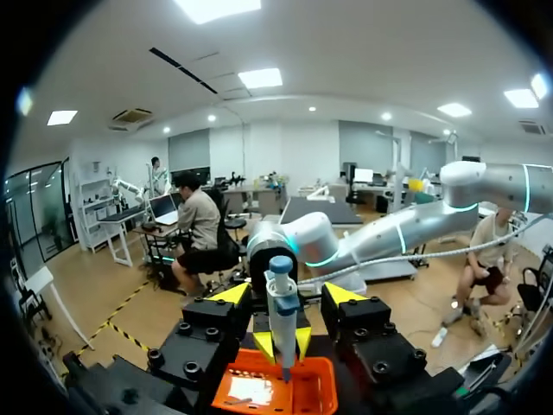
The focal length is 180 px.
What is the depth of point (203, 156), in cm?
487.3
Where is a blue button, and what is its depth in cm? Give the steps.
Location: (281, 264)
Edges: (270, 264), (292, 264)
Size in the image = 292 - 270 = 22 px
Real size ≈ 1.7 cm
Depth = focal length * real size / size in the image = 180 * 1.7 / 22 = 13.9 cm
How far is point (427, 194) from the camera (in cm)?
178.1
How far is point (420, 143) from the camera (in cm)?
420.2
